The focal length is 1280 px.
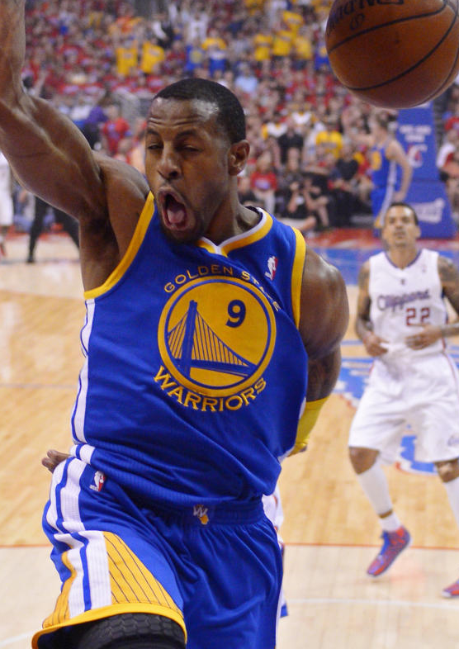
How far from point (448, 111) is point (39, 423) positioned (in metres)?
16.4

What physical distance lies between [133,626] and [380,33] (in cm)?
183

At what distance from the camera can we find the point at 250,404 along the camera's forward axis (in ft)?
9.68

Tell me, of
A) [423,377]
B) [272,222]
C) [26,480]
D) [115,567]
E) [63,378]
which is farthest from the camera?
[63,378]

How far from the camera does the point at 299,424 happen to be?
3316mm

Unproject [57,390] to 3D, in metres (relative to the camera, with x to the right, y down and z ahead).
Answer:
(-1.39, 0.53, 10.30)

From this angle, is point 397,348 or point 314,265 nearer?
point 314,265

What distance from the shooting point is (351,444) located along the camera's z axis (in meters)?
6.48

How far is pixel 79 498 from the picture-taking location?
111 inches

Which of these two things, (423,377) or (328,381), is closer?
(328,381)

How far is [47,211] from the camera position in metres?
19.8

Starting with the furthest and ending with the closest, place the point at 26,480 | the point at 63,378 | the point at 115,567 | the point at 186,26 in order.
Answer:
the point at 186,26 → the point at 63,378 → the point at 26,480 → the point at 115,567

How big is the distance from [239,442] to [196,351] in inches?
9.4

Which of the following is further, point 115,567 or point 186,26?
point 186,26

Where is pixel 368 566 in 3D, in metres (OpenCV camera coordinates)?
(0.72, 1.24, 6.55)

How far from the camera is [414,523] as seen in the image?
737 cm

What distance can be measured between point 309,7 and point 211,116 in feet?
76.8

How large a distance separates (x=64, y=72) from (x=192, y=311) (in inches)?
867

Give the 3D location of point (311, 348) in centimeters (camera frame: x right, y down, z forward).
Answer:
(20, 6, 319)

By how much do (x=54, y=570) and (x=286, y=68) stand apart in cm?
1852

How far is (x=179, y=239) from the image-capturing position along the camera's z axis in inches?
115

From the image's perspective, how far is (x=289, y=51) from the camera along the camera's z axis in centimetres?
2468

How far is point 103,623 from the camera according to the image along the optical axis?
255cm
